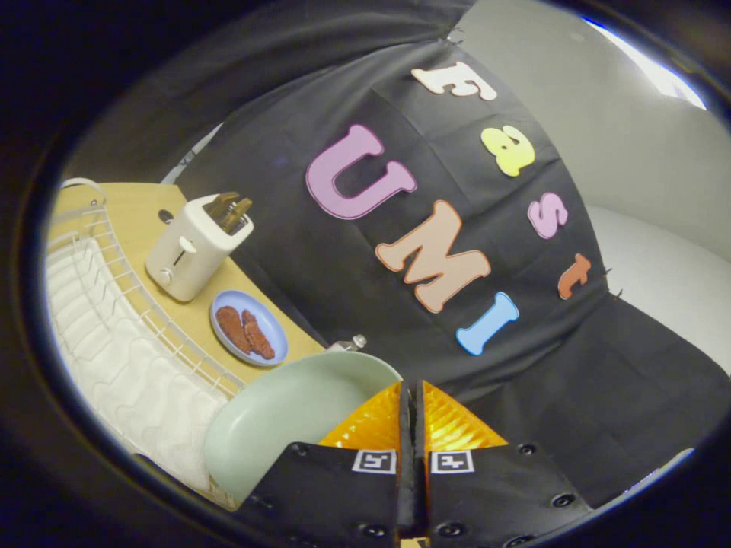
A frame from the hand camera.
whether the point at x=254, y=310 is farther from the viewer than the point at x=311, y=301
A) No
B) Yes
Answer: A
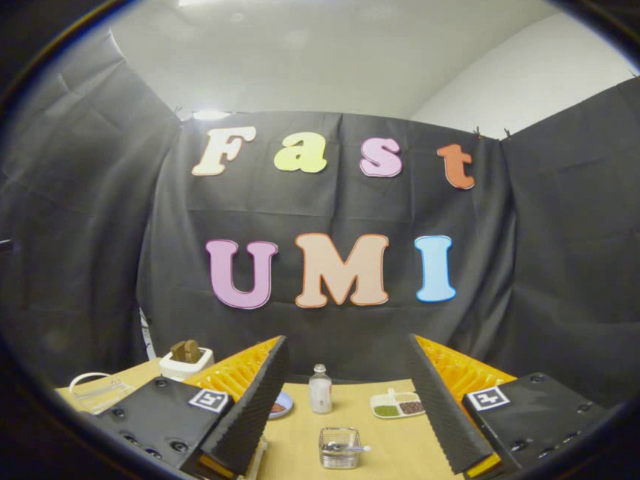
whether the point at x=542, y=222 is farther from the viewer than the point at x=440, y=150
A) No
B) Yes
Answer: A
